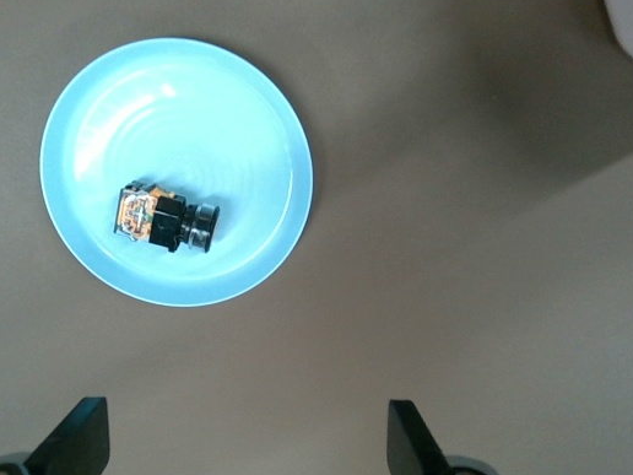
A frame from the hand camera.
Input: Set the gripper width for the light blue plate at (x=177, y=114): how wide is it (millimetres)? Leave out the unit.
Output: 184
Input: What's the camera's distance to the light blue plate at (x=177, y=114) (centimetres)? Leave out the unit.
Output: 32.4
